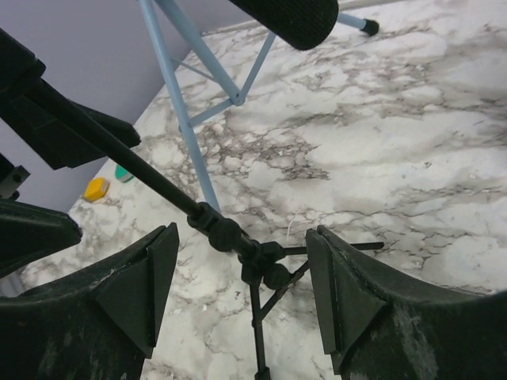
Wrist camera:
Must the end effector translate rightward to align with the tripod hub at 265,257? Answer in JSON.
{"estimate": true}
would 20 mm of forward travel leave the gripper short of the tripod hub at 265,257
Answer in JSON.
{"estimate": true}
